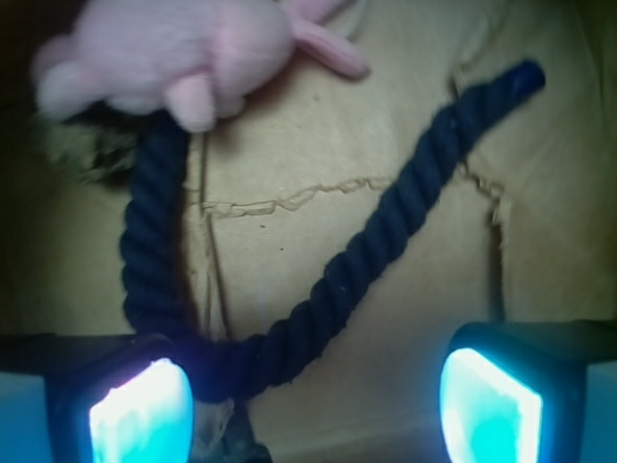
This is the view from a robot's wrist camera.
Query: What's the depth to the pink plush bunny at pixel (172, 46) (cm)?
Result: Looks like 8.6 centimetres.
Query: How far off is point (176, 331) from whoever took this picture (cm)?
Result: Looks like 10.5 centimetres.
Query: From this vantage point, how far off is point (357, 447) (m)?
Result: Approximately 0.129 metres.
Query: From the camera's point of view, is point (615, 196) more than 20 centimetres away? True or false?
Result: False.
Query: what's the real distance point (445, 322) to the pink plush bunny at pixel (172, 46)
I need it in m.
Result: Approximately 0.126 metres.
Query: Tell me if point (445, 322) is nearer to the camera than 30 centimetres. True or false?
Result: True.
